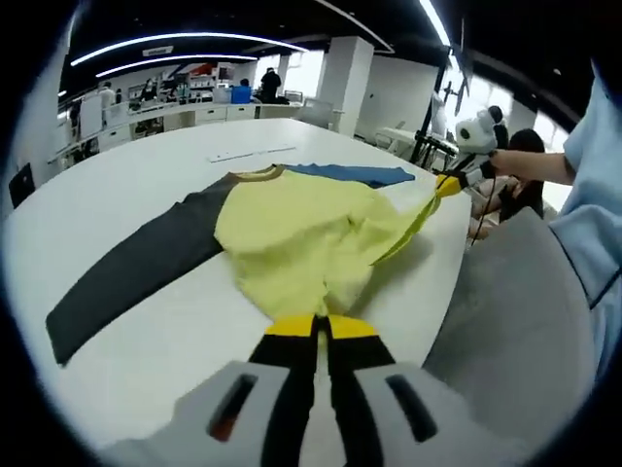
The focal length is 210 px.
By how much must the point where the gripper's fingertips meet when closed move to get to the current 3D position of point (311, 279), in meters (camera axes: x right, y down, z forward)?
(-0.006, 0.003, 0.088)

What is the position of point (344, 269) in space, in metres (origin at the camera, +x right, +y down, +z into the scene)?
(0.028, 0.046, 0.226)

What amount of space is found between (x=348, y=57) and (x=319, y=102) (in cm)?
182.4

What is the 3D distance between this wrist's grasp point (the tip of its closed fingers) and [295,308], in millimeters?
68

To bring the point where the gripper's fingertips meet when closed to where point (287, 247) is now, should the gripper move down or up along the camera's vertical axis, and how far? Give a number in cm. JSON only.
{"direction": "up", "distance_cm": 2.9}

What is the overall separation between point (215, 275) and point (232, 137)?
0.627m

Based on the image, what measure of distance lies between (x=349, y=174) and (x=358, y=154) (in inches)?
10.09

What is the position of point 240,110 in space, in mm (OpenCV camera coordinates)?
(-933, -1401, 2004)

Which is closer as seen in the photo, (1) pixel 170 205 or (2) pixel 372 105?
(1) pixel 170 205

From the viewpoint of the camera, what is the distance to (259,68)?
5.045 metres

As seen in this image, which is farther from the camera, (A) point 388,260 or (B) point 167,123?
(B) point 167,123

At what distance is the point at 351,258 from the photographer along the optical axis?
245 millimetres

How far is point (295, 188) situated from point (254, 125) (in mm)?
721

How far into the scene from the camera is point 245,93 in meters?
2.020

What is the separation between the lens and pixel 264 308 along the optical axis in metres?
0.183

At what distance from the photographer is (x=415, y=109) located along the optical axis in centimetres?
373.9

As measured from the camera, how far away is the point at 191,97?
369.5cm

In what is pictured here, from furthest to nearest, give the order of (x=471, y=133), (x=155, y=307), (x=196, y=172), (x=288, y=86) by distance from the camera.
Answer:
(x=288, y=86), (x=196, y=172), (x=471, y=133), (x=155, y=307)

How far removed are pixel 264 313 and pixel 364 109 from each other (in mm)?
5355

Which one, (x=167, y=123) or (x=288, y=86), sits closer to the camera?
(x=167, y=123)

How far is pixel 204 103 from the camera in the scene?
2120mm

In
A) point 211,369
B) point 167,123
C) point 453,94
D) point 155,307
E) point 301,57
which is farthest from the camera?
point 301,57

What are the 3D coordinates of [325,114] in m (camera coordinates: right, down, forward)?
(0.083, -1.669, 2.659)

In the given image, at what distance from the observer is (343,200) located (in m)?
0.373

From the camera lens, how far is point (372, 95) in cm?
414.8

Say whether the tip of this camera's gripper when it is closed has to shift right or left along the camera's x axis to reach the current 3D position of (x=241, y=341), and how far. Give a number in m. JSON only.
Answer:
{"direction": "left", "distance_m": 0.067}

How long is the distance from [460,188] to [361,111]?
5.158m
